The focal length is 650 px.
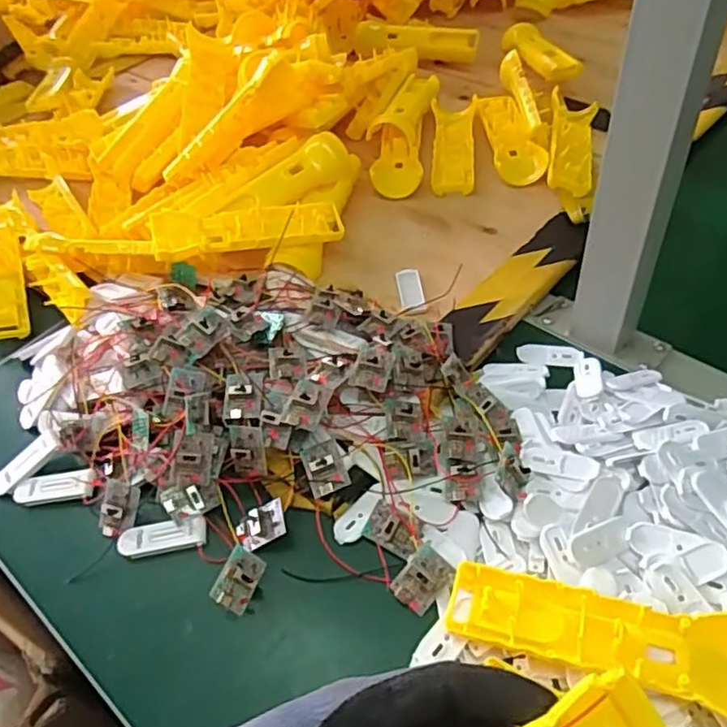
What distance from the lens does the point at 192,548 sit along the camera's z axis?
44.2 centimetres

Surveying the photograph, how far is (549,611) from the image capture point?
364mm

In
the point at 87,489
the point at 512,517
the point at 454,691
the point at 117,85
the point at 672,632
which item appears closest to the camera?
the point at 454,691

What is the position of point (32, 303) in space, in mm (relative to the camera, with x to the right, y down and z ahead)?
(-320, -58, 635)

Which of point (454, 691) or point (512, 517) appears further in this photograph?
point (512, 517)

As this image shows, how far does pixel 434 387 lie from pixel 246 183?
27.4cm

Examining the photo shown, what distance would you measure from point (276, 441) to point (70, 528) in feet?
0.530

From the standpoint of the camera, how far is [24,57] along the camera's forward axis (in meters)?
0.916

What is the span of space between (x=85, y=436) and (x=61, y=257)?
0.186 m

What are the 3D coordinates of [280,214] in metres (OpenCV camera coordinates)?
(-0.073, -0.132, 0.574)

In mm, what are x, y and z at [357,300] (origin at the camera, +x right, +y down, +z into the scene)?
(-4, -50, 522)

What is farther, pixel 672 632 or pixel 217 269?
pixel 217 269

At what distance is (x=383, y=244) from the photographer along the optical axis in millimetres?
614

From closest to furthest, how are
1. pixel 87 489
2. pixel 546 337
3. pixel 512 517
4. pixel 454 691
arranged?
pixel 454 691 < pixel 512 517 < pixel 87 489 < pixel 546 337

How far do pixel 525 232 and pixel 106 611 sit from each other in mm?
450

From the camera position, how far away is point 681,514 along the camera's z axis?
38.5 cm

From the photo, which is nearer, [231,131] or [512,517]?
[512,517]

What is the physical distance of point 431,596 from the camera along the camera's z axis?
39.5 centimetres

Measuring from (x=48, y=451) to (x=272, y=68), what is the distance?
0.380m

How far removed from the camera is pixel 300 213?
578 mm

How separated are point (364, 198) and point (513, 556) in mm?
401

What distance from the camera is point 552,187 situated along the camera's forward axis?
0.616m

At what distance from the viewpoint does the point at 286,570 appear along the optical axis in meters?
0.426
